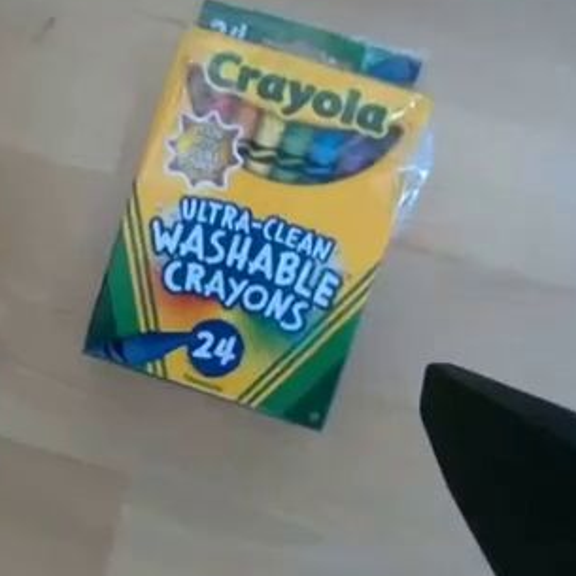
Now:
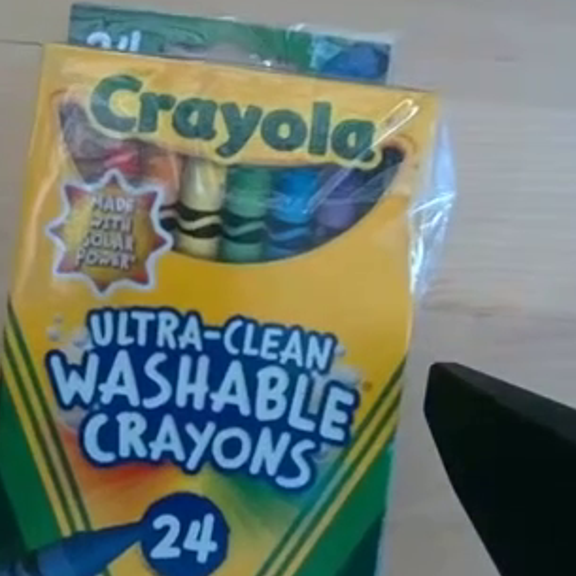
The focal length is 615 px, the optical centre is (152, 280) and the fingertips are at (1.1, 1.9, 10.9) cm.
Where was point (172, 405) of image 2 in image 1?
[223, 264]
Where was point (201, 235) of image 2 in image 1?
[261, 161]
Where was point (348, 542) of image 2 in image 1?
[318, 372]
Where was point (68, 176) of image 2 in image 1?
[186, 110]
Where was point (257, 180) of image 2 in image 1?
[304, 132]
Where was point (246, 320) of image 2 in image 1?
[280, 219]
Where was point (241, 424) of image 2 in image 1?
[264, 284]
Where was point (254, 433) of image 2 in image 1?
[271, 291]
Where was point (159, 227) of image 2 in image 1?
[236, 152]
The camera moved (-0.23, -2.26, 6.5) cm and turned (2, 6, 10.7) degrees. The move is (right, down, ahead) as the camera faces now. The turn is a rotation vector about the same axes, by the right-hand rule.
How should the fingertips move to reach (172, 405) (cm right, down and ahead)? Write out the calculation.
In image 1: (223, 264)
Lens distortion: small
With the camera's turn undone = (223, 264) rotated by (-2, -6, -10.7) degrees = (156, 279)
Parallax in y = 279 - 405 = -126 px
Pixels from centre = 279 - 280 = -1 px
Depth = (focal length * move down - pixels from centre * move ahead) / parallax = (615 * (-2.26) - (-1) * 6.5) / (-126) = (-1389.9 - (-6.5)) / (-126) = -1383.4 / (-126) = 11.0 cm
Right of the camera = (x - centre x) * depth / focal length = (172 - 152) * 11.0 / 615 = 0.4 cm
Down from the camera = (y - centre y) * depth / focal length = (405 - 280) * 11.0 / 615 = 2.2 cm
Offset = (right, down, depth) - fingertips = (0.4, 2.2, 11.0) - (1.1, 1.9, 10.9) = (-0.7, 0.3, 0.1) cm
Would the fingertips close on that exact spot? yes
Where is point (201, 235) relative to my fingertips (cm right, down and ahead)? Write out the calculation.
In image 1: (261, 161)
Lens distortion: small
With the camera's turn undone = (261, 161) rotated by (-2, -6, -10.7) degrees = (174, 172)
Parallax in y = 172 - 235 = -63 px
Pixels from centre = 172 - 280 = -108 px
Depth = (focal length * move down - pixels from centre * move ahead) / parallax = (615 * (-2.26) - (-108) * 6.5) / (-63) = (-1389.9 - (-702)) / (-63) = -687.9 / (-63) = 10.9 cm
Right of the camera = (x - centre x) * depth / focal length = (201 - 152) * 10.9 / 615 = 0.9 cm
Down from the camera = (y - centre y) * depth / focal length = (235 - 280) * 10.9 / 615 = -0.8 cm
Offset = (right, down, depth) - fingertips = (0.9, -0.8, 10.9) - (1.1, 1.9, 10.9) = (-0.2, -2.7, 0.0) cm
Would the fingertips close on that exact spot? no
